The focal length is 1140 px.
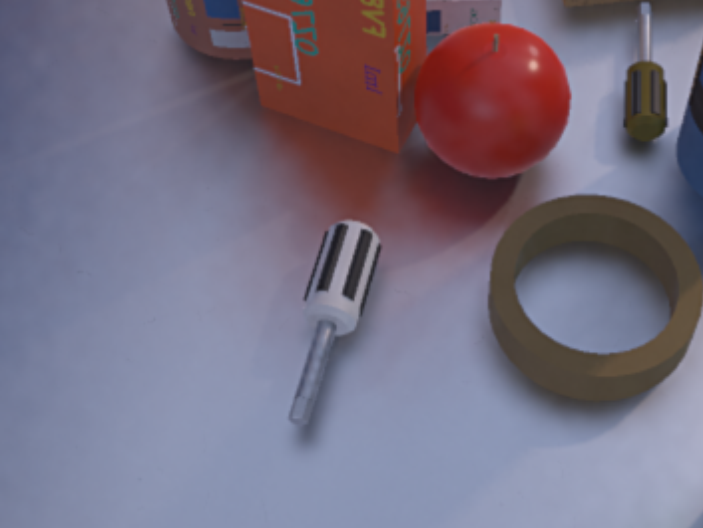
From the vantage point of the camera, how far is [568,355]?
0.504 metres

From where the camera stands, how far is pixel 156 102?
0.630 m

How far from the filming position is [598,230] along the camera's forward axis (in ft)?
1.822

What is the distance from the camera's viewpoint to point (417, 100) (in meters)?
0.562

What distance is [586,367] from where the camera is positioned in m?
0.500
